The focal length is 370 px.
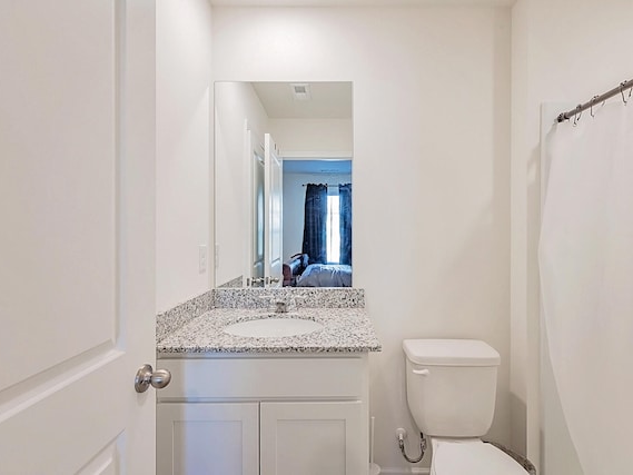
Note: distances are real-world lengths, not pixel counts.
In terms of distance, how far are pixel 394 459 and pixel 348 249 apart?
43.0 inches

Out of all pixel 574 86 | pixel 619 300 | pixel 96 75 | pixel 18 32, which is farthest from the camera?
pixel 574 86

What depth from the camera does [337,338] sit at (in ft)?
4.46

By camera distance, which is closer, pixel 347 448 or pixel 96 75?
pixel 96 75

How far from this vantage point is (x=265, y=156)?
76.6 inches

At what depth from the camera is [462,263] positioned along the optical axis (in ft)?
6.06

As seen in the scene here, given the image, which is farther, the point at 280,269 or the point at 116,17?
the point at 280,269

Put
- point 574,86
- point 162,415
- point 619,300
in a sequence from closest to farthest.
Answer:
point 619,300
point 162,415
point 574,86

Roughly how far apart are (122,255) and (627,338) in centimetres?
139

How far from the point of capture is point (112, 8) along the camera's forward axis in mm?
726

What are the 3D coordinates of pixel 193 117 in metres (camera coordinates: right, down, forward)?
(-0.55, -0.54, 1.65)

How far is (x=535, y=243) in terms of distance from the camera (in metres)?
1.63

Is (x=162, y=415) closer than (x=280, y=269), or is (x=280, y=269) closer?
(x=162, y=415)

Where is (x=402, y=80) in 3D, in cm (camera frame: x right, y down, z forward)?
(44, -80, 185)

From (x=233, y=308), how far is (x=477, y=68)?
5.73ft

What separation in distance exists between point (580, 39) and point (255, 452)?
7.21 feet

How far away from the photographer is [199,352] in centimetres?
129

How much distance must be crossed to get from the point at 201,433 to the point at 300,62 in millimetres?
1707

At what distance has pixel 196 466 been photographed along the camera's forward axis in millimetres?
1283

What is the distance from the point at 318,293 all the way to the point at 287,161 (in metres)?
0.71

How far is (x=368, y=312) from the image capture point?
74.0 inches

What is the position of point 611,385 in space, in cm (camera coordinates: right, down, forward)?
(93, 47, 112)

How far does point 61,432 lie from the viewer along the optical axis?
592mm
